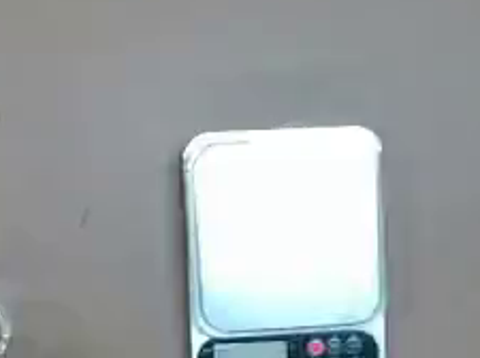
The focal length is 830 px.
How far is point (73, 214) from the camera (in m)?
0.632
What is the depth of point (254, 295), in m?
0.612
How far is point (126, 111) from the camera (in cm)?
62.5
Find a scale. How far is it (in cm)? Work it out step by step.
Pixel: (284, 201)
Edge pixels: (189, 267), (383, 261)
Size in pixels = √((383 - 189)² + (267 - 261)²) = 194 px
Real size ≈ 14.3 cm
Depth = focal length × real size / size in pixels = 830 × 14.3 / 194 = 61.2 cm
